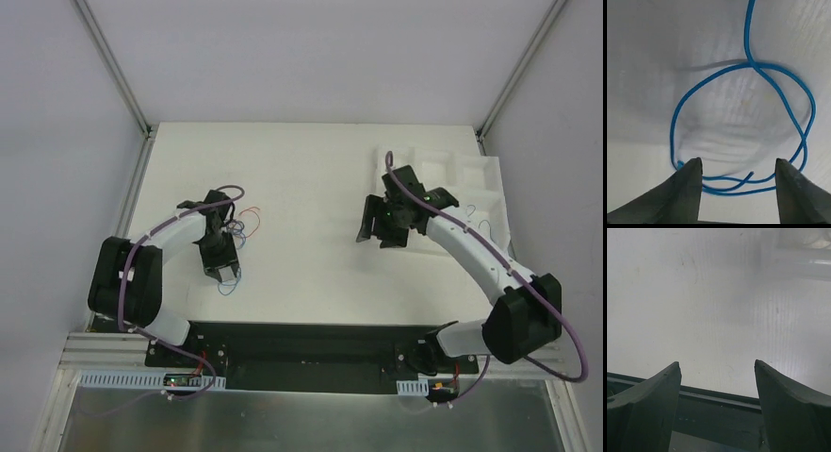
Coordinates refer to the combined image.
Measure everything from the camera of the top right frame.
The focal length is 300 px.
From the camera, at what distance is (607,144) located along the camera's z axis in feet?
0.516

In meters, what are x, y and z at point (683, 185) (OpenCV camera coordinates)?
(-0.012, 0.025, 0.104)

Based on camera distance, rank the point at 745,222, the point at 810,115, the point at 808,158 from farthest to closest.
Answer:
the point at 745,222 > the point at 808,158 > the point at 810,115

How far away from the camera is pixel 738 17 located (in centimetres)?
10.3

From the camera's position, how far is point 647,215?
78 millimetres

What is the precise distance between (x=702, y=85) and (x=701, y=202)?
0.113m

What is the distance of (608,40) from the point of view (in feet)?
0.361

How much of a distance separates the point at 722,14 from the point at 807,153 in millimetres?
94

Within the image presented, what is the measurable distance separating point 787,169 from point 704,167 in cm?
6.6

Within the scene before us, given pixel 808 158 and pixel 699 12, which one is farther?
pixel 808 158

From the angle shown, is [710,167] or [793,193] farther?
[710,167]

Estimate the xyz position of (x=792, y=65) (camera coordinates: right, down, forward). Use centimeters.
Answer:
(2.9, -1.8, 11.8)

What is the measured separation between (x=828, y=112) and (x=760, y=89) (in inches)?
1.48

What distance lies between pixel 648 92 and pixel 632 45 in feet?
0.078

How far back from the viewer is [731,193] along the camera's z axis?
0.198 meters

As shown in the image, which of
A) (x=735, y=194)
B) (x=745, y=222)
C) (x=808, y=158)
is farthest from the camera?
(x=745, y=222)

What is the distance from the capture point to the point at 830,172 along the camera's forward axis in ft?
0.595

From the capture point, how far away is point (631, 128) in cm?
14.8

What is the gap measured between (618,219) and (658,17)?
0.212 ft

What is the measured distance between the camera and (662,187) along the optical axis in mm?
102

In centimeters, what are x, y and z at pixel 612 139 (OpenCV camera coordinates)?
(-5.3, 1.4, 15.4)

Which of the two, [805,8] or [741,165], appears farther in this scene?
[741,165]

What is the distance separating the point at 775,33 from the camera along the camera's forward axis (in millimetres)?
107
